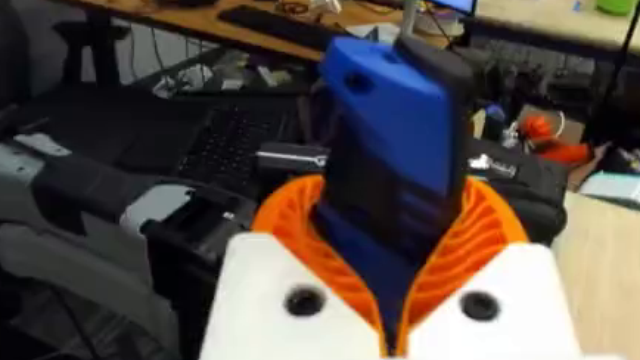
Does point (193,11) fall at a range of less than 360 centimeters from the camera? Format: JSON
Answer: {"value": true}
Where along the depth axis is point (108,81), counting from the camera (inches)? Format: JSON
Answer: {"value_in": 92.8}
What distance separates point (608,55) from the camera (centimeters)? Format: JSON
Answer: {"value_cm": 196.4}
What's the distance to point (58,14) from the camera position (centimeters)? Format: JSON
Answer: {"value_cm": 223.5}
